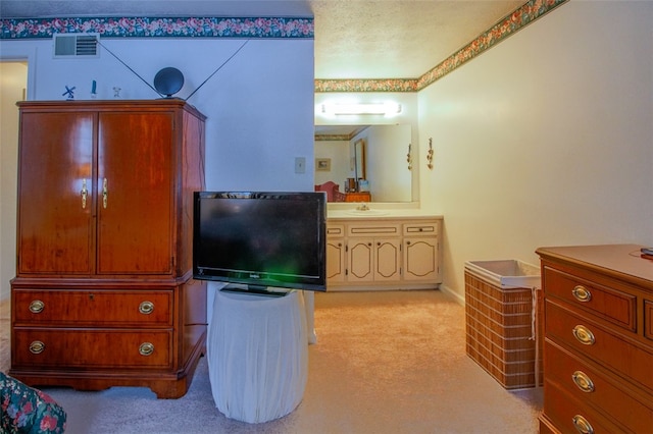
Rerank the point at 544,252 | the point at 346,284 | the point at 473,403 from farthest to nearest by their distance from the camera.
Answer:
the point at 346,284 → the point at 473,403 → the point at 544,252

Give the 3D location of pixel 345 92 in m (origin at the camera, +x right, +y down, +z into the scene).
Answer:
(0.22, -1.44, 4.19)

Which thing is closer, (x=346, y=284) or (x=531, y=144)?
(x=531, y=144)

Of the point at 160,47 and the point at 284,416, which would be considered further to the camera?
the point at 160,47

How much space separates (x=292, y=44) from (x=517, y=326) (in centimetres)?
233

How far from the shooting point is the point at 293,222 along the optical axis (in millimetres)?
1899

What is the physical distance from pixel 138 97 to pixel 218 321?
1.73 m

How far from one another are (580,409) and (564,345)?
231 mm

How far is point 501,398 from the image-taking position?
1940 mm

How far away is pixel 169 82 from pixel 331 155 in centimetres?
221

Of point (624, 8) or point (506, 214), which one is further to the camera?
point (506, 214)

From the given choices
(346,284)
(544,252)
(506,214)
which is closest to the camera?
(544,252)

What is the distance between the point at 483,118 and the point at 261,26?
74.0 inches

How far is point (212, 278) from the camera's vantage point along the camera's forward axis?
2041mm

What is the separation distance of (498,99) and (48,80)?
10.7 ft

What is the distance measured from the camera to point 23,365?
1986 mm

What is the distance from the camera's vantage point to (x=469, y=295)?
2.43m

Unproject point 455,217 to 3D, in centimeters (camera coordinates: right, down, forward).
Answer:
(125, 0, 353)

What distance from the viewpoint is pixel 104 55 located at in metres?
2.53

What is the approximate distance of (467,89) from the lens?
3.22 m

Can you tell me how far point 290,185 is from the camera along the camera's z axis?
8.50 feet

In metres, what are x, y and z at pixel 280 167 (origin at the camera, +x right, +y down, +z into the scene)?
(-0.33, -0.35, 2.58)

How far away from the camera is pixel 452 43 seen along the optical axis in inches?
124
